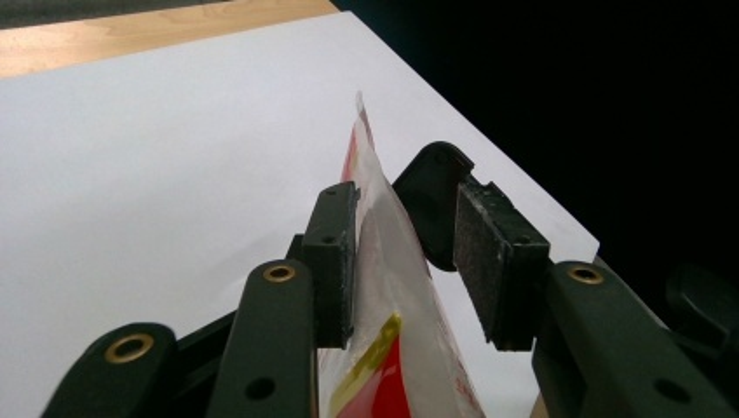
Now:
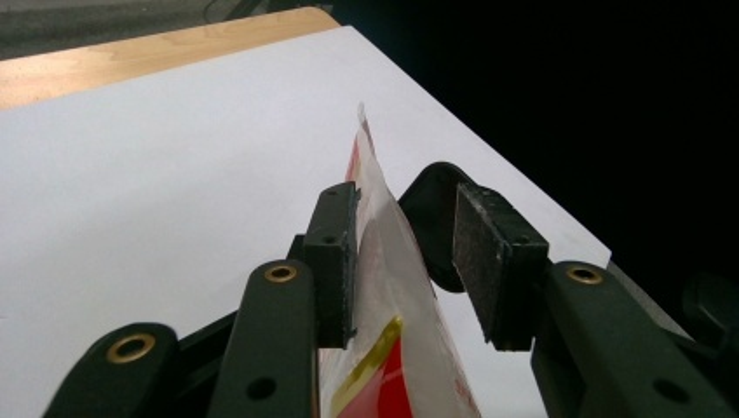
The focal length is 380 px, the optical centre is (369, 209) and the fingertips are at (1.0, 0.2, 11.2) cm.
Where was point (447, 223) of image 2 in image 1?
[446, 209]
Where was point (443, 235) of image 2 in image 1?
[443, 220]
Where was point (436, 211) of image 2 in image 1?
[435, 194]
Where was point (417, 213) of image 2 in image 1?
[414, 195]
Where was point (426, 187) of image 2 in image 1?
[424, 167]
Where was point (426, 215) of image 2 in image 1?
[424, 198]
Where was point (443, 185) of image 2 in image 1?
[441, 165]
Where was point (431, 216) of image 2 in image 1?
[430, 201]
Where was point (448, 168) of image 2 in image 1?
[447, 147]
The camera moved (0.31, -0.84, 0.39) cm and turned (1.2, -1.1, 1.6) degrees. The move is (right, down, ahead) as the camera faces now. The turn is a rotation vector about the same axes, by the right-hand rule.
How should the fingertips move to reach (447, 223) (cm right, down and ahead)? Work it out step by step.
Match in image 1: (446, 209)
Lens distortion: small
With the camera's turn undone = (446, 209) rotated by (-1.2, 1.1, -1.6) degrees = (454, 215)
Shift in y = 215 − 223 = -8 px, too small to triangulate
Depth ≈ 23.4 cm
Right of the camera = (x − centre x) × depth ÷ focal length = (447 − 369) × 23.4 ÷ 380 = 4.8 cm
Down from the camera = (y − centre y) × depth ÷ focal length = (223 − 209) × 23.4 ÷ 380 = 0.9 cm
Offset = (right, down, depth) − fingertips = (4.8, 0.9, 23.4) − (1.0, 0.2, 11.2) = (3.8, 0.7, 12.2) cm
Between the fingers? no
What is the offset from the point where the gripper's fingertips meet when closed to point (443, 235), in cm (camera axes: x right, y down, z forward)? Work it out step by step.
Match in image 1: (443, 220)
Lens distortion: small
With the camera's turn undone = (443, 220) rotated by (-1.2, 1.1, -1.6) degrees = (451, 226)
Shift in y = 226 − 235 = -9 px, too small to triangulate
Depth ≈ 23.9 cm
Right of the camera = (x − centre x) × depth ÷ focal length = (443 − 369) × 23.9 ÷ 380 = 4.7 cm
Down from the camera = (y − centre y) × depth ÷ focal length = (235 − 209) × 23.9 ÷ 380 = 1.6 cm
Offset = (right, down, depth) − fingertips = (4.7, 1.6, 23.9) − (1.0, 0.2, 11.2) = (3.7, 1.4, 12.7) cm
Between the fingers? no
